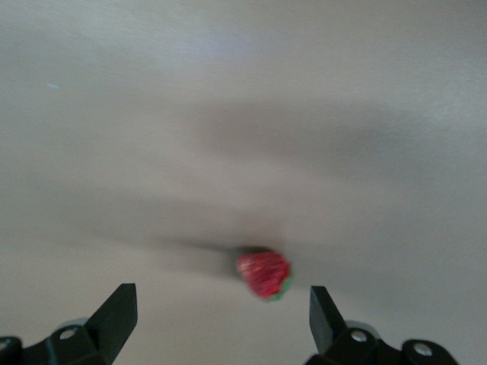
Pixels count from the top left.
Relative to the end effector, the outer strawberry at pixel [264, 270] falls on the right.
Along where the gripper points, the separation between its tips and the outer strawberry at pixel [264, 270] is 0.024 meters.
